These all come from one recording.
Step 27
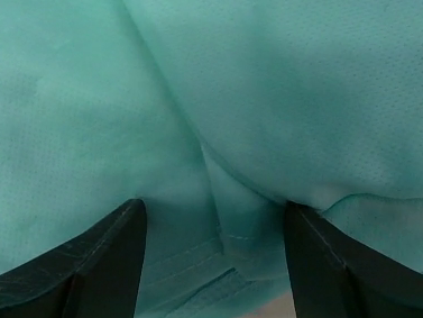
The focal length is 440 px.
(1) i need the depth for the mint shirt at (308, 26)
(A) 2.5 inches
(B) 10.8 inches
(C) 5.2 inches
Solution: C
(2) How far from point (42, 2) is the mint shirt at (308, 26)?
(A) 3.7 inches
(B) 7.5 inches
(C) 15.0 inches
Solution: A
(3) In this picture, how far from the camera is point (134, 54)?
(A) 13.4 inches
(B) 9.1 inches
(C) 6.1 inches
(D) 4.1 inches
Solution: C
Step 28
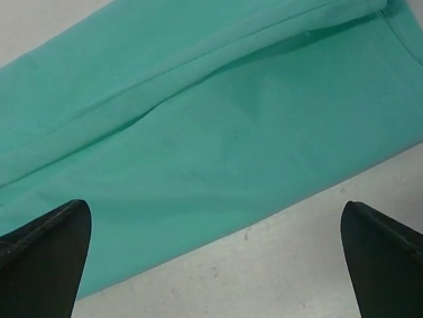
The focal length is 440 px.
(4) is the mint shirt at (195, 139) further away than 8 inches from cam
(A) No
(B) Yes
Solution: B
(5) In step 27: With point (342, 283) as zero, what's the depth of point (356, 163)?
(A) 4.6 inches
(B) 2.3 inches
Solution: B
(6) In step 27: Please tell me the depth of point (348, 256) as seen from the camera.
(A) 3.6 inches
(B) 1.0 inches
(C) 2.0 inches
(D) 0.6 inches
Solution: A
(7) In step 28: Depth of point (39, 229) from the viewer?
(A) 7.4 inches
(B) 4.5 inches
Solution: B
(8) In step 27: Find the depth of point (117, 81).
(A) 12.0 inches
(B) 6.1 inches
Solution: B
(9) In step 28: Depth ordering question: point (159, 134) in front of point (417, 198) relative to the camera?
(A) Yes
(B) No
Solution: B
